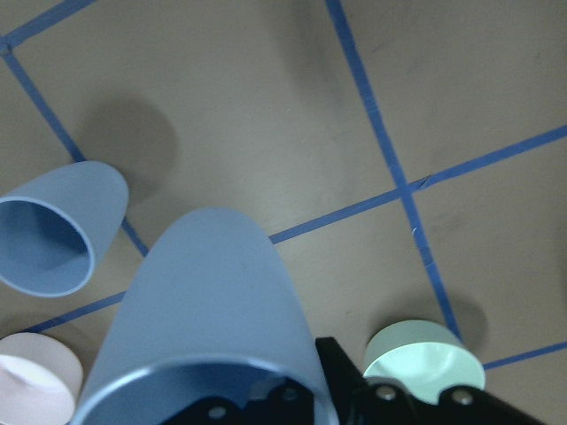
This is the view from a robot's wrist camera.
**Which is at a greater distance from the camera, the spot at (505, 291) or the spot at (233, 350)?**
The spot at (505, 291) is further.

**Who's closer to the camera, the spot at (270, 261) or the spot at (513, 367)?**
The spot at (270, 261), I think.

**what is distance of the spot at (104, 181) to the camera**
0.321 m or so.

**Compare the depth of the spot at (83, 308) and the spot at (350, 146). Which is farther?**
The more distant is the spot at (83, 308).

